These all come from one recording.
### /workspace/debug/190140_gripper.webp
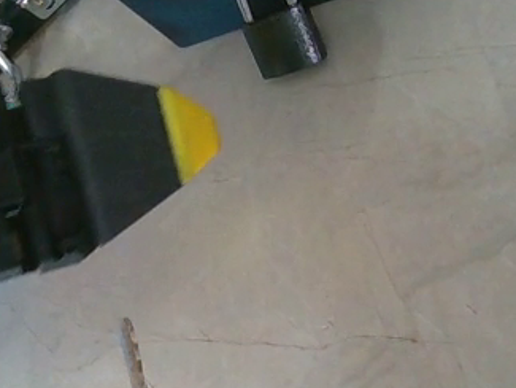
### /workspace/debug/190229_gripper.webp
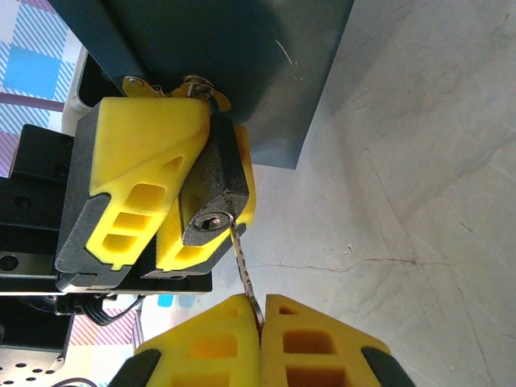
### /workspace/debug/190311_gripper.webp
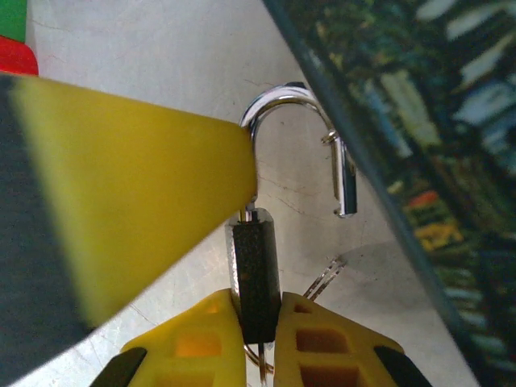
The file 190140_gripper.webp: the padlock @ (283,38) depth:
29.6 centimeters
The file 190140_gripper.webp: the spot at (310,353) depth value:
25.9 centimeters
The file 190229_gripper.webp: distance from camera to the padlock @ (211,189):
8.8 centimeters
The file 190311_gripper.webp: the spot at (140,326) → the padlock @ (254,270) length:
10.8 centimeters
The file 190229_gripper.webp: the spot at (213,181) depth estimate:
8.8 centimeters
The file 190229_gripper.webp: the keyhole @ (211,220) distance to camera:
9.5 centimeters
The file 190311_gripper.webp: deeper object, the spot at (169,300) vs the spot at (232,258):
the spot at (169,300)
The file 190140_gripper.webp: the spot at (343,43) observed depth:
30.4 centimeters
